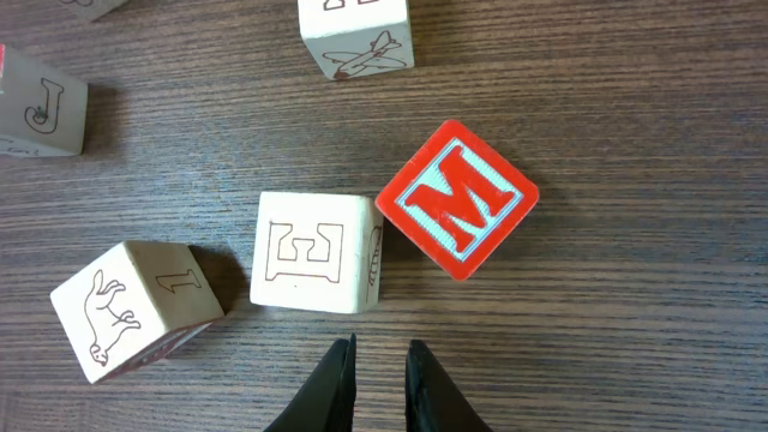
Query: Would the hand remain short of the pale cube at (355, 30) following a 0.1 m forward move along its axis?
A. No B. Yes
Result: A
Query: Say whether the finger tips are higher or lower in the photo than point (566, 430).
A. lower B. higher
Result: B
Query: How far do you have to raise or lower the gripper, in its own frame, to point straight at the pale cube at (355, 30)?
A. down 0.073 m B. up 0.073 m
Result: B
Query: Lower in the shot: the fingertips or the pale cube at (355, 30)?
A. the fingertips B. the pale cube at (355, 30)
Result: A
